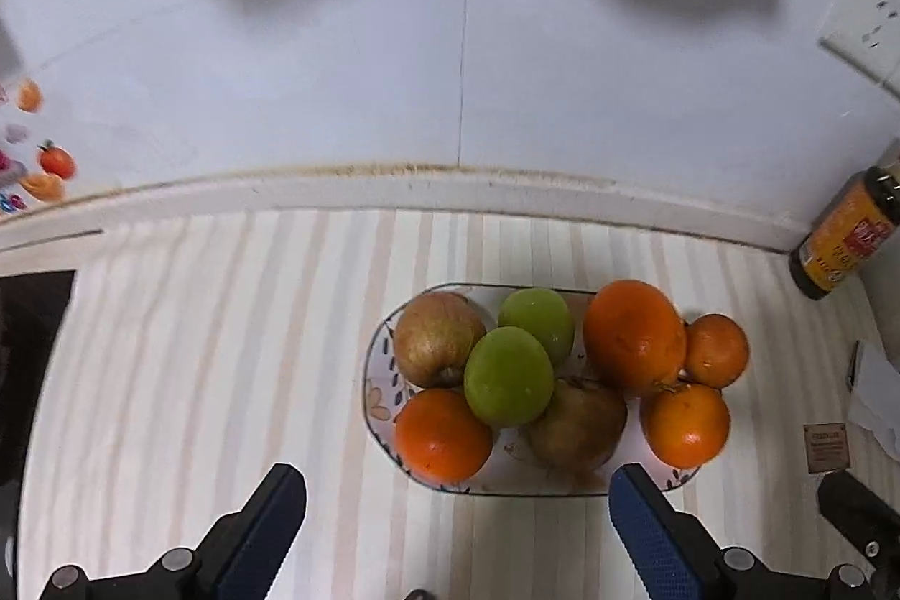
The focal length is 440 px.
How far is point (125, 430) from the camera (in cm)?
30.3
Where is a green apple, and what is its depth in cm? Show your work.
Position in the image: (509, 379)
Edge pixels: (509, 326), (509, 426)
Size in pixels = 426 - 326 = 100 px
True size ≈ 5.8 cm
Depth = focal length × true size / size in pixels = 440 × 5.8 / 100 = 25.5 cm
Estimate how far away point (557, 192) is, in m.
0.370
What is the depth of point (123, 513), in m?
0.274
